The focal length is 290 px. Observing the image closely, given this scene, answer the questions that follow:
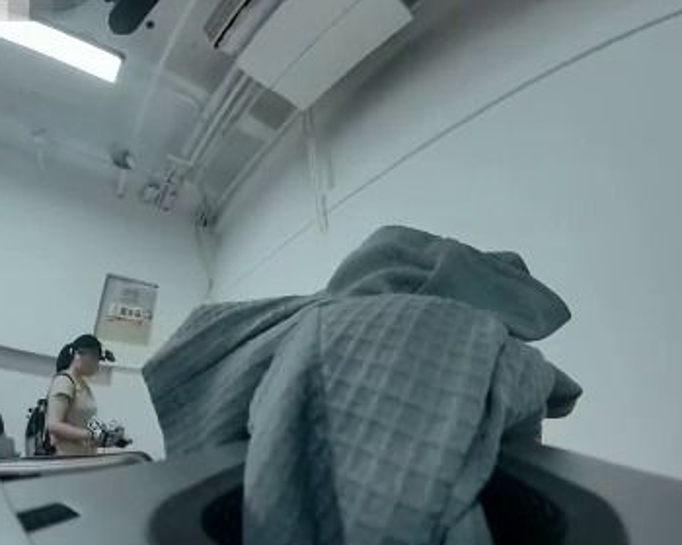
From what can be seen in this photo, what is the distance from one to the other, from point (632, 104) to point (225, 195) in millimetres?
3003

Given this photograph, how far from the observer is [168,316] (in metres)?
2.60

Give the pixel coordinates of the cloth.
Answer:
(369,442)

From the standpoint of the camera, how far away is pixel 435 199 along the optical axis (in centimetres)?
109.0

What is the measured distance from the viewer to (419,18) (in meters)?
1.56

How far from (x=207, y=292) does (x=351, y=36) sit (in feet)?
8.37

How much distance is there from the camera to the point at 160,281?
265.9 centimetres

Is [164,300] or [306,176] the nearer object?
[306,176]

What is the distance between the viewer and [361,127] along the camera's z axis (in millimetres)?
1660

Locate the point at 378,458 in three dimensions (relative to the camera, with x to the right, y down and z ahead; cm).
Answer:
(0.8, 4.3, 6.1)

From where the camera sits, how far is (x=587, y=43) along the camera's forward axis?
2.339 feet

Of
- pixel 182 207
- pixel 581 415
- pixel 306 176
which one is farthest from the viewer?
pixel 182 207

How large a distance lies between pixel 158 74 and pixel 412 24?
5.562 ft

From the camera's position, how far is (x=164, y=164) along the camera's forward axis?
8.339 ft

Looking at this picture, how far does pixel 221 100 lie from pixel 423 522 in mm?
2508

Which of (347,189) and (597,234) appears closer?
(597,234)

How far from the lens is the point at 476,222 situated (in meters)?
0.93

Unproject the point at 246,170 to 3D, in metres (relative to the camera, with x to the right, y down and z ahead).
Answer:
(-0.843, -0.898, 2.523)
